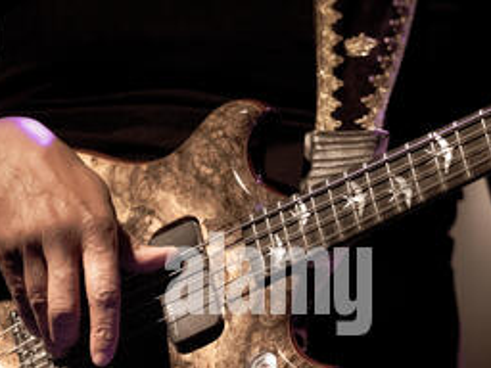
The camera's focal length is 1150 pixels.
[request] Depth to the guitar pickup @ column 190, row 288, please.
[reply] 83.9 cm
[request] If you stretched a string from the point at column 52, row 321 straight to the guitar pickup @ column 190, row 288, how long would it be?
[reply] 10.3 cm
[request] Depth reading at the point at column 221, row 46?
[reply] 91.4 cm
